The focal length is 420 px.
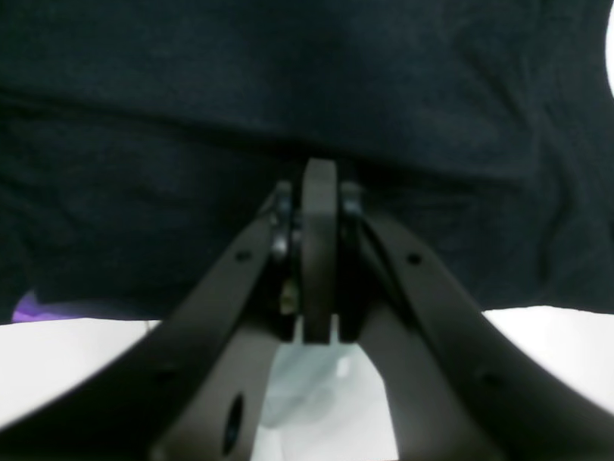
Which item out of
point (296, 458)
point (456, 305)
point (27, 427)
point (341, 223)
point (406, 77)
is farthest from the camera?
point (296, 458)

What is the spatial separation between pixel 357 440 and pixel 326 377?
0.116 ft

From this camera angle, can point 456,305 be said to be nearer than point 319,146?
Yes

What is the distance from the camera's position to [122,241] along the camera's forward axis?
0.158 metres

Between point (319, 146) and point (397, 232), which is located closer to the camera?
point (397, 232)

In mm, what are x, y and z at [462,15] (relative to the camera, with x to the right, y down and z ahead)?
(53, -73, 137)

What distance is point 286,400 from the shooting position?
18.8 centimetres

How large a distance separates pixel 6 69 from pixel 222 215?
0.280 feet

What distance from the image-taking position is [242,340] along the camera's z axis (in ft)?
0.232

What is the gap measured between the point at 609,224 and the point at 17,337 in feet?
0.816

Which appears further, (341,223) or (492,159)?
(492,159)

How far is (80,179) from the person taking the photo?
155 mm

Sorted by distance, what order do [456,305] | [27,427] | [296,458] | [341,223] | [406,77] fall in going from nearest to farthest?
1. [27,427]
2. [456,305]
3. [341,223]
4. [406,77]
5. [296,458]

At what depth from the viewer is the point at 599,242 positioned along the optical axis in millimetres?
156

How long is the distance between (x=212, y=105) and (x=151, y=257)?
0.062m

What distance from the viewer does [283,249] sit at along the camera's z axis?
0.093 metres

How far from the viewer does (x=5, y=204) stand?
0.158 meters

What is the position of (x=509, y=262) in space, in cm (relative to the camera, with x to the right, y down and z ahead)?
(8.0, 1.3, 16.0)

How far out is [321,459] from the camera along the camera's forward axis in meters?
0.195

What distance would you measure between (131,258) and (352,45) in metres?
0.111

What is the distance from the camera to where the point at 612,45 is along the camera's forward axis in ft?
0.517

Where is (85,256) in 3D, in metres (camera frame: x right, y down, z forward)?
(-0.083, 0.010, 0.159)

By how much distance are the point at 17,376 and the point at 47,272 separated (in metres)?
0.062
